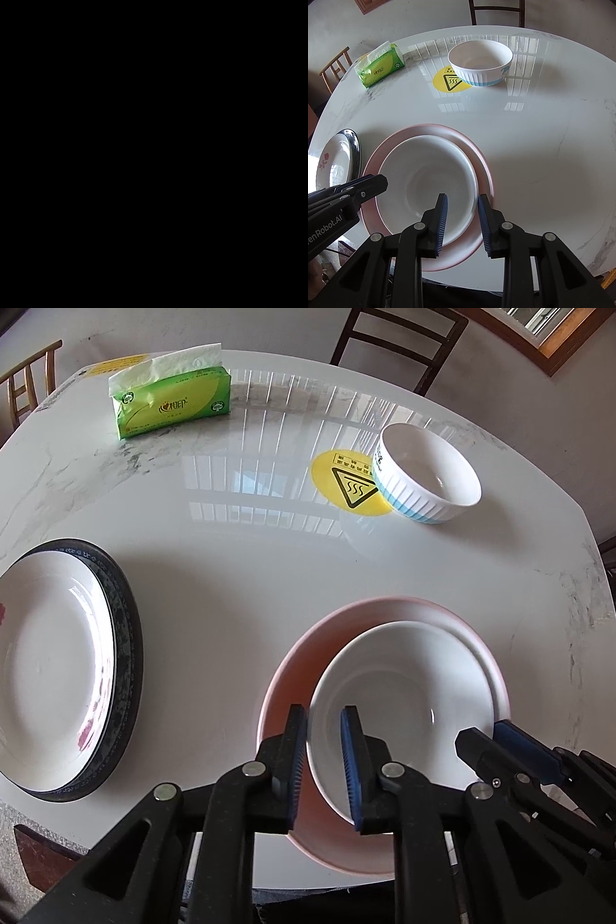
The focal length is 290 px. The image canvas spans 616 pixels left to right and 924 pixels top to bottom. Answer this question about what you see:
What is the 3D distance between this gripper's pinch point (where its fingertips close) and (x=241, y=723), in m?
0.084

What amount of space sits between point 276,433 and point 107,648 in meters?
0.275

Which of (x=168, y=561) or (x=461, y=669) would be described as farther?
(x=168, y=561)

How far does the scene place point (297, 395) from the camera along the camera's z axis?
12.50 inches

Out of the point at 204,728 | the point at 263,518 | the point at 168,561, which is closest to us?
the point at 204,728

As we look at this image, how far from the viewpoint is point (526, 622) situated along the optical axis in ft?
0.912

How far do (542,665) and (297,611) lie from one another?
30.3 cm

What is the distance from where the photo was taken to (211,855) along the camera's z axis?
43 millimetres

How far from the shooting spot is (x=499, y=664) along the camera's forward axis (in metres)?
0.249

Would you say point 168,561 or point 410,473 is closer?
point 168,561

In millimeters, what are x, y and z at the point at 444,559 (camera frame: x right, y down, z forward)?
(138, -60, 271)

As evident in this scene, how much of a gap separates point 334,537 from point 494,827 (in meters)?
0.236

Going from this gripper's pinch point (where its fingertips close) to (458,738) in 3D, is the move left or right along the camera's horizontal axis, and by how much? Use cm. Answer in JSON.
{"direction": "right", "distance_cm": 7.4}

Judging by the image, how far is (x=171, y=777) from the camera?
0.163 metres

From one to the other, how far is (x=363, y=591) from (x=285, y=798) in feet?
0.629

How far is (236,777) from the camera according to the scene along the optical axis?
2.80 inches

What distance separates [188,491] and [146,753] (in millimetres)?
221

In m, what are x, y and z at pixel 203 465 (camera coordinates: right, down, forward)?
(-0.104, -0.149, 0.247)

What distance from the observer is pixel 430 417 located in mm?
380

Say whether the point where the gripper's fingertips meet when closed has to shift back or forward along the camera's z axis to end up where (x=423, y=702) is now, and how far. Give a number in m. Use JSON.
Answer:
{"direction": "forward", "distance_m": 0.024}

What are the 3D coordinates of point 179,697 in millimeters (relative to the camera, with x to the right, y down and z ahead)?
(-90, 56, 182)

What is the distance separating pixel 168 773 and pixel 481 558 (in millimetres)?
368

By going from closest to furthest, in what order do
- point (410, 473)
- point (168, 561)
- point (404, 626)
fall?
point (404, 626) < point (168, 561) < point (410, 473)

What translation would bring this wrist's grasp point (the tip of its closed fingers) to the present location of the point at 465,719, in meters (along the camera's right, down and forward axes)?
(0.086, 0.016, 0.015)

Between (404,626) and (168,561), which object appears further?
(168,561)

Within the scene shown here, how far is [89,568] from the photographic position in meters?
0.152

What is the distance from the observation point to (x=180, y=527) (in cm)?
22.1
